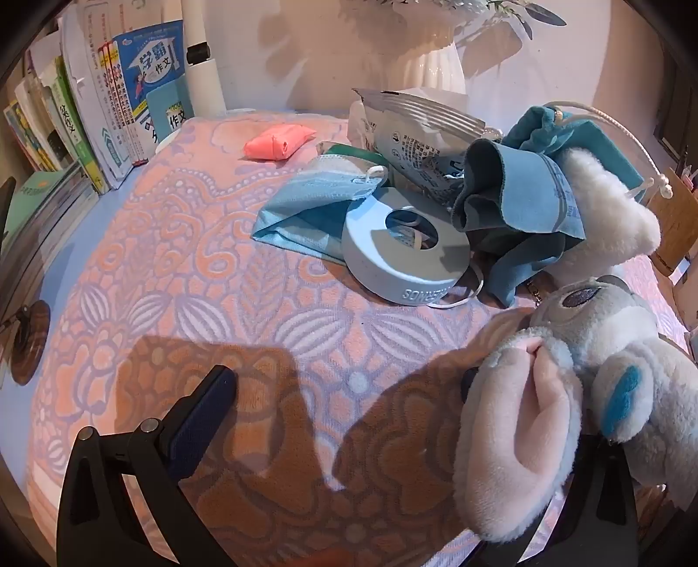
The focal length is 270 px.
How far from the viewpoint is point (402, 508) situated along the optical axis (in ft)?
0.248

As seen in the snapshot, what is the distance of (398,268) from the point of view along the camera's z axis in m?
0.112

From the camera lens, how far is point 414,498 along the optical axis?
78 mm

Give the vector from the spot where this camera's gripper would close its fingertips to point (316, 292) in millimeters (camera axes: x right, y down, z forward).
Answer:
(-14, -34, 1)

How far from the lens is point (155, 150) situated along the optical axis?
27.1 cm

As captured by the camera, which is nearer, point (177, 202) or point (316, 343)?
point (316, 343)

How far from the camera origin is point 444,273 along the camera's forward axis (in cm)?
11.5

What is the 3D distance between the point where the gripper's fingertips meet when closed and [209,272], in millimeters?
89

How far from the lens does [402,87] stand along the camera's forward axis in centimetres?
22.5

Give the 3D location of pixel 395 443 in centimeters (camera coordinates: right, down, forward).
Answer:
(1.9, 6.0, 9.1)

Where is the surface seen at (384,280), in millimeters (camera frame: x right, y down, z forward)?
(16, -5, 116)

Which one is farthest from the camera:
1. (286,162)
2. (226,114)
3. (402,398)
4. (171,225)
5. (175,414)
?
(226,114)

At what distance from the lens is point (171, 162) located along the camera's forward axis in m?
0.196

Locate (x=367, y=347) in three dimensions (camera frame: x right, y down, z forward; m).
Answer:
(0.009, 0.025, 0.115)

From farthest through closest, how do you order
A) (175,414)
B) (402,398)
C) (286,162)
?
(286,162) → (402,398) → (175,414)

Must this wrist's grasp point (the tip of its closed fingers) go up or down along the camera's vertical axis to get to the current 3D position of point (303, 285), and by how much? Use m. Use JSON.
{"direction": "up", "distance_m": 0.037}

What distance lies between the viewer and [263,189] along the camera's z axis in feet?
0.592

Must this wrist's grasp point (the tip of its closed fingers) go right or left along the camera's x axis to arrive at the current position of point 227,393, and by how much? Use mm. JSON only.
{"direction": "left", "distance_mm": 47}

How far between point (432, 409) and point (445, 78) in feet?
0.981

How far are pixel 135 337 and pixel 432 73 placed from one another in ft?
1.094

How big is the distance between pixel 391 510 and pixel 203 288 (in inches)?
5.41

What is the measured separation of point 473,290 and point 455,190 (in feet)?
0.176

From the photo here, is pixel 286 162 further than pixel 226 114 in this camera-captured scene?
No

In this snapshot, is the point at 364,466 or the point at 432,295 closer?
the point at 364,466

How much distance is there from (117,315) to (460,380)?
189 mm

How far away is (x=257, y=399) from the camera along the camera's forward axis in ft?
0.329

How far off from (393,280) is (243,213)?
0.113 metres
